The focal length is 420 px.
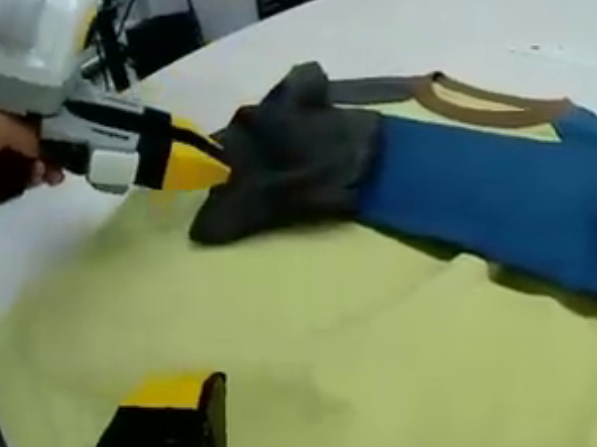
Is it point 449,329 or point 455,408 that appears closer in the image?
point 455,408

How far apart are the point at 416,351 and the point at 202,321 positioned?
0.353ft

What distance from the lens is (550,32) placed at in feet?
1.43

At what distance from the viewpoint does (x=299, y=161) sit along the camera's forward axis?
0.869 feet

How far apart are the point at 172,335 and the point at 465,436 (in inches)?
5.73

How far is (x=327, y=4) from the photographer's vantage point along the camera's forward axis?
703mm

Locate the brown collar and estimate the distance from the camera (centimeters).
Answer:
(489, 101), 31.0 centimeters

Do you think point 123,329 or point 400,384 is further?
point 123,329

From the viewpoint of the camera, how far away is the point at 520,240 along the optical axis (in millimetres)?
185

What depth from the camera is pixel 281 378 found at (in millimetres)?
173

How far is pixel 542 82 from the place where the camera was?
328 millimetres

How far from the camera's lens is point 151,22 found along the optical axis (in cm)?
228.2

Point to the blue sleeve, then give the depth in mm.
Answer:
(528, 194), 209 mm

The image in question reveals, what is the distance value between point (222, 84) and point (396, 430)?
1.384 feet

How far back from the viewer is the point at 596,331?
0.14m

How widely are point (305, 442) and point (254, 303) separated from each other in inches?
3.03

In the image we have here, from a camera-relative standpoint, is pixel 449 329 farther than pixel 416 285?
No

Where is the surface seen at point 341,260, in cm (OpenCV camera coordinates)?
(2.2, 1.9, 21.8)

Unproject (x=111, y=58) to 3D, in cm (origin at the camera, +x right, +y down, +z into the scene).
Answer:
(-41.3, -31.1, 75.6)

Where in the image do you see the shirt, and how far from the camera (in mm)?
(390, 372), 162 mm
